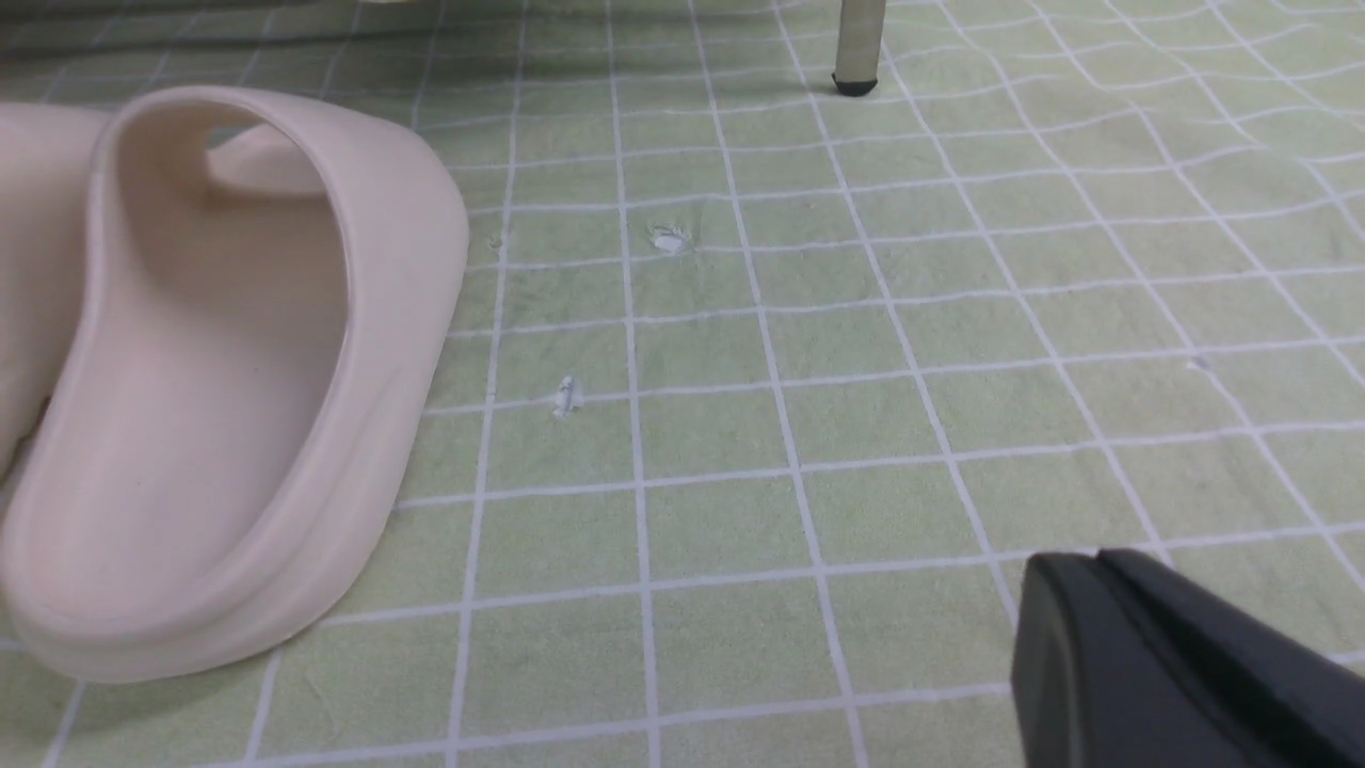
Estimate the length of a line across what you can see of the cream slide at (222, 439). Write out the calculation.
Physical span ~ 18.6 cm
Edge pixels: (164, 676), (306, 99)
Span in pixels = sqrt((306 - 164)**2 + (676 - 99)**2) = 594 px
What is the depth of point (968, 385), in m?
0.331
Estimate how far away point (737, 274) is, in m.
0.382
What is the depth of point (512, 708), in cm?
24.8
